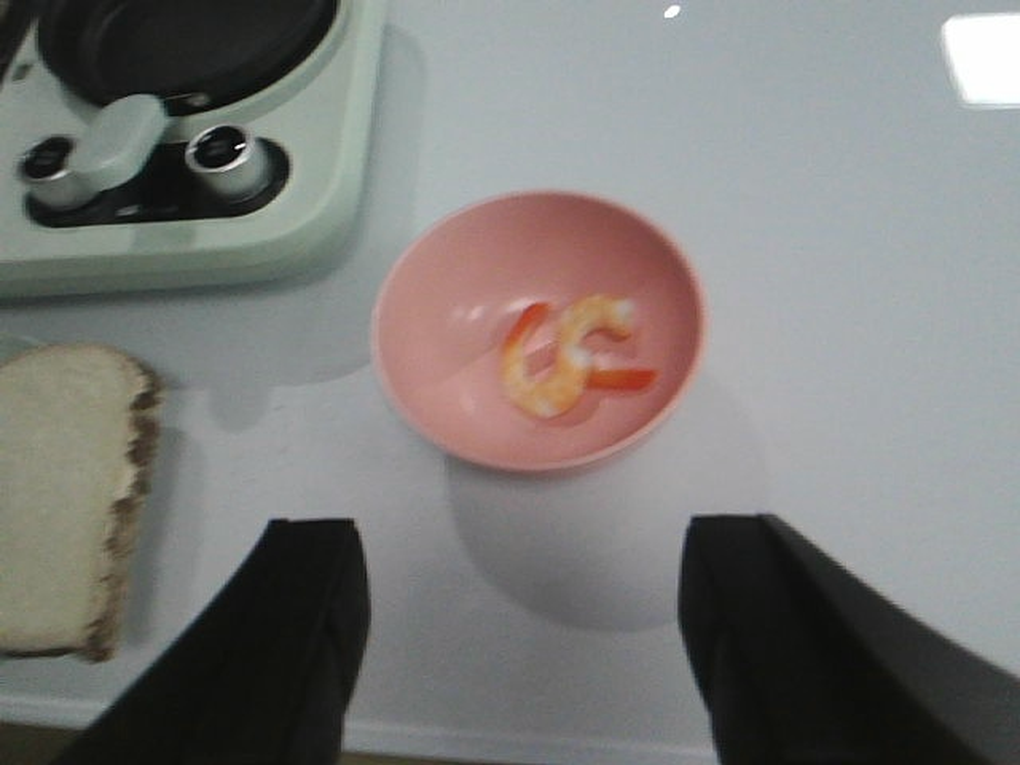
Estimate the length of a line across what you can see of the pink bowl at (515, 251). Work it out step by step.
Real span ≈ 13.1 cm
Edges: (373, 331), (703, 331)
Apparent span = 703 − 373 = 330 px
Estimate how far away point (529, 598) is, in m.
0.319
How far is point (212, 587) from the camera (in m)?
0.342
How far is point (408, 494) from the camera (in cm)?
34.9
